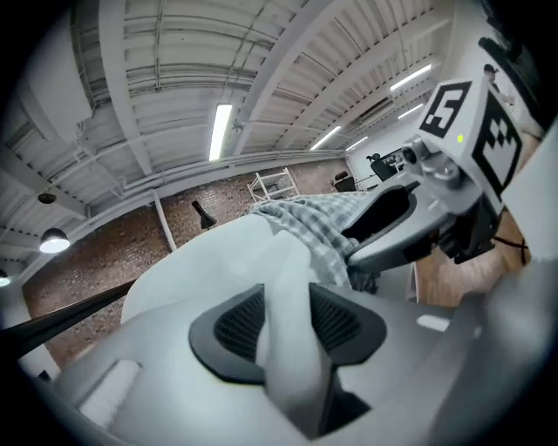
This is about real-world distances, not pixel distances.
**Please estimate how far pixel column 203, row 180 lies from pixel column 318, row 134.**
391 cm

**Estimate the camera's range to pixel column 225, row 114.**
134 cm

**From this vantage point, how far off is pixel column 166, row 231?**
206 cm

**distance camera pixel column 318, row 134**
403 cm

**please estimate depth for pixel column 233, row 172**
319 cm

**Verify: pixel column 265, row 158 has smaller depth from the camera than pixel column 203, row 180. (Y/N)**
N

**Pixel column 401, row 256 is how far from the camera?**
8 cm

